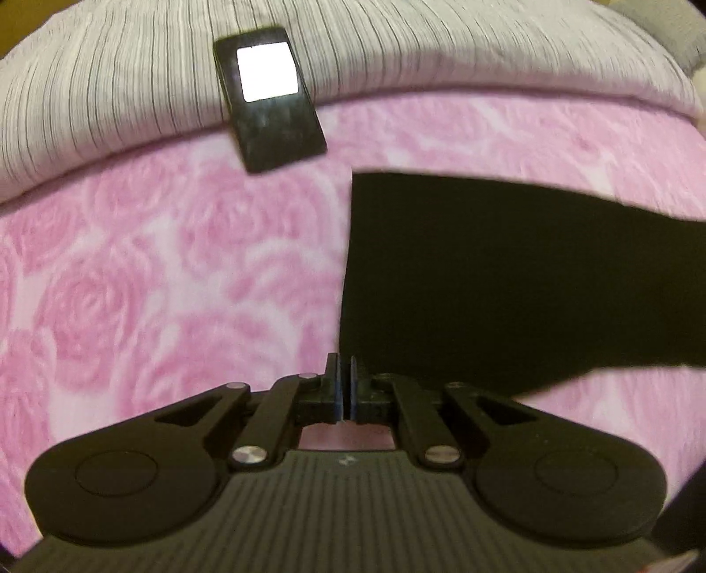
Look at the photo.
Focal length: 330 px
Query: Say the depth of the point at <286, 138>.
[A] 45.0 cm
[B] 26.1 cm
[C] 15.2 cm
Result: [B] 26.1 cm
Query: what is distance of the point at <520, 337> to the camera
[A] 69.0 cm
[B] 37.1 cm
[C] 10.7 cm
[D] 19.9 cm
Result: [D] 19.9 cm
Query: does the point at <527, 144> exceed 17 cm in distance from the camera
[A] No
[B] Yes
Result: [B] Yes
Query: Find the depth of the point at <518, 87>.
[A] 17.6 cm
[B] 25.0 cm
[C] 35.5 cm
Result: [C] 35.5 cm
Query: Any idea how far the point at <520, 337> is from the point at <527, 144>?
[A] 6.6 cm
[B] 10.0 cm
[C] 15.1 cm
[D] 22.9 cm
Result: [D] 22.9 cm
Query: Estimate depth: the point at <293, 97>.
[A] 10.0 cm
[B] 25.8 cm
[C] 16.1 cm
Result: [B] 25.8 cm
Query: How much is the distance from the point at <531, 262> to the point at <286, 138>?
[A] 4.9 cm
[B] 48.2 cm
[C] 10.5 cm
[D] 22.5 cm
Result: [D] 22.5 cm
